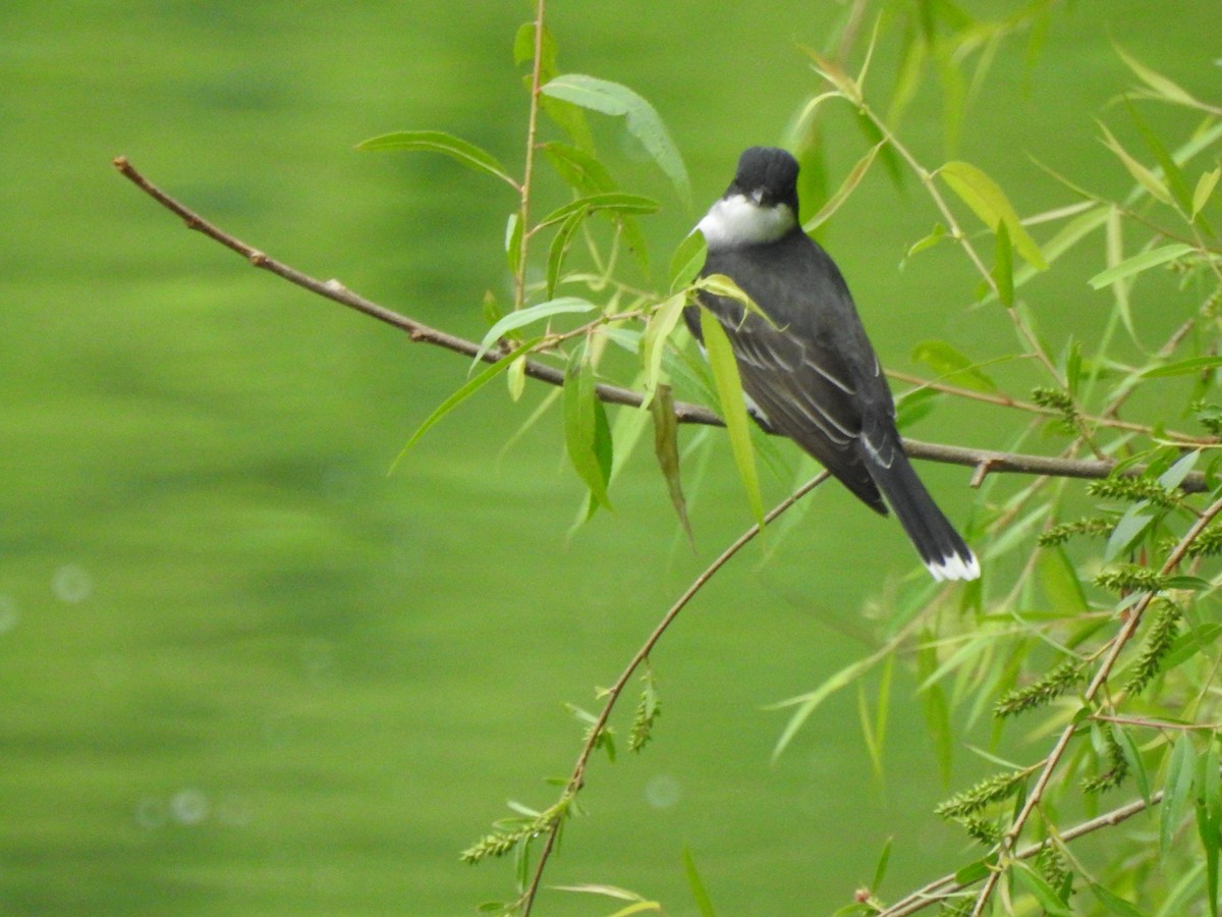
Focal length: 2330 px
Q1. Depth comparison between the thin twig at (606, 391) and the bird at (812, 353): which is farther? Reply in plain English.
A1. Looks like the bird.

Q2. is the camera less than 660 mm away from the spot at (838, 407)
Yes or no?
A2. No.

Q3. distance the bird at (812, 353) and the thin twig at (606, 391)
Measure in mm. A rough figure will do. Reply in plain English.
A3. Around 243 mm.

